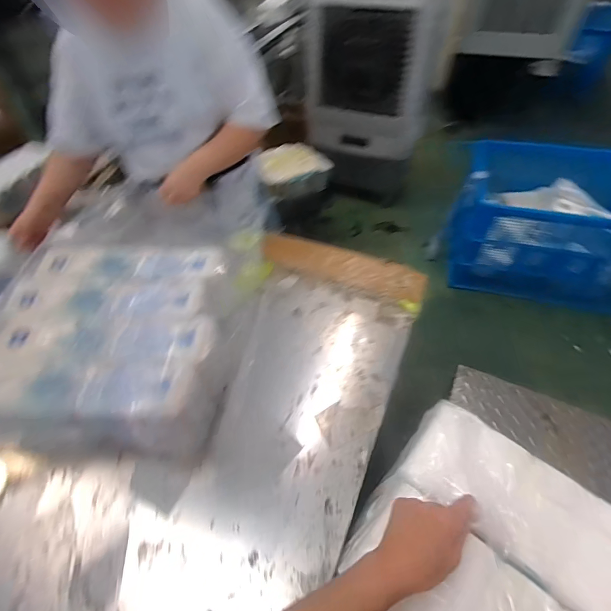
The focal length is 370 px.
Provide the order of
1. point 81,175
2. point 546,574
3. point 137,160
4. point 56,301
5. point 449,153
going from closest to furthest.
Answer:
point 546,574 < point 56,301 < point 137,160 < point 81,175 < point 449,153

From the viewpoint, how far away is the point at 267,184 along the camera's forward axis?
152.7cm

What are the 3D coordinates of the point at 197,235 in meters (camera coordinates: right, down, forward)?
(-0.266, -0.173, 0.904)

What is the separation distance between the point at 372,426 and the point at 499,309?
4.278 ft

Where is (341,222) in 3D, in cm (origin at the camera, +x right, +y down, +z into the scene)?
(19.1, -44.2, 198.7)

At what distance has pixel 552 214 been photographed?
5.354ft

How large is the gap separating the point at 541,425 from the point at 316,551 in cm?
72.1

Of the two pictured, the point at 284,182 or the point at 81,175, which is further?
the point at 284,182

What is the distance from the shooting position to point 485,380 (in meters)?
1.047

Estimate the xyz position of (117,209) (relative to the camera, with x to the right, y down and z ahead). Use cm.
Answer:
(-46.5, -23.8, 90.0)

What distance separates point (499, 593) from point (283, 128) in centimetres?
253.8

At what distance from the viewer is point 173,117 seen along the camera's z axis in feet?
2.678

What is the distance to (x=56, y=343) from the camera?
0.605 m

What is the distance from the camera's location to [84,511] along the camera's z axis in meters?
0.538

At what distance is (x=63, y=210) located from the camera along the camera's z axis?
980mm

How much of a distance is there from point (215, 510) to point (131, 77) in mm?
828

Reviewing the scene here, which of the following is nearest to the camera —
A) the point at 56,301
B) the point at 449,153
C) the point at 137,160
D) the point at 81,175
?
the point at 56,301

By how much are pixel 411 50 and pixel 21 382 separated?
1.864 metres

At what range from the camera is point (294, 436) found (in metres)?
0.643

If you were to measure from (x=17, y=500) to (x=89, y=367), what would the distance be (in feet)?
0.711

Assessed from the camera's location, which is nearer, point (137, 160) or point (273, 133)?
point (137, 160)

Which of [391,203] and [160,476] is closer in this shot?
[160,476]

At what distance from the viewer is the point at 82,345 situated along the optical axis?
0.605 m
